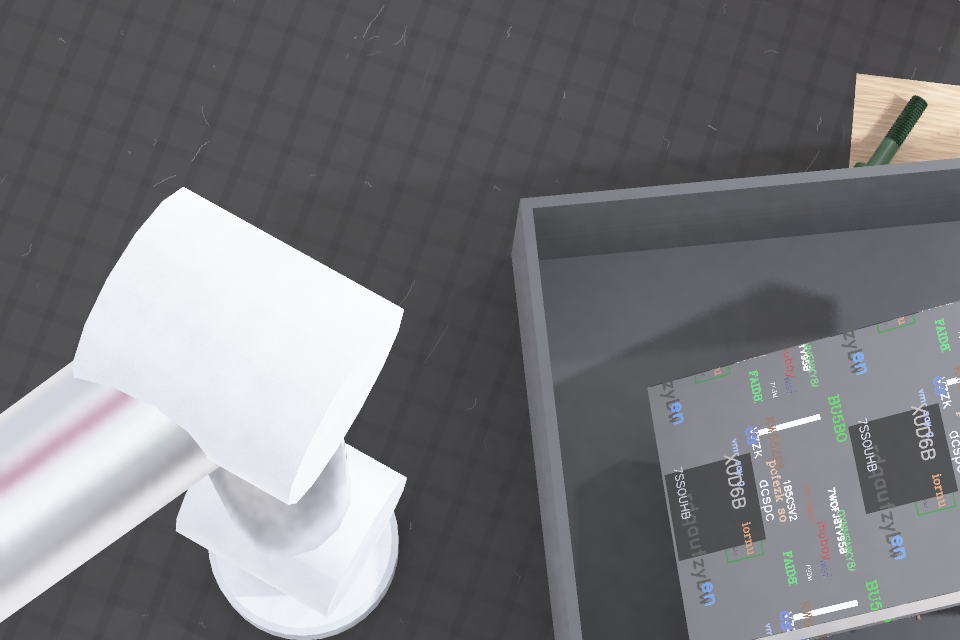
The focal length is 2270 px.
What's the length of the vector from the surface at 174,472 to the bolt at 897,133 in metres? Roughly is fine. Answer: 0.7
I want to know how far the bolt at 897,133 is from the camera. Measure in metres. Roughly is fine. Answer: 1.4
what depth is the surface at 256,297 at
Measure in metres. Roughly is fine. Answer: 0.8
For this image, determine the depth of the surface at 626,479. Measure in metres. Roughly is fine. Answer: 1.4
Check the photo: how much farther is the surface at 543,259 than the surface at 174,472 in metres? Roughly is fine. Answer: 0.6
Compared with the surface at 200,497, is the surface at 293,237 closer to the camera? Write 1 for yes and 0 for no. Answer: 0
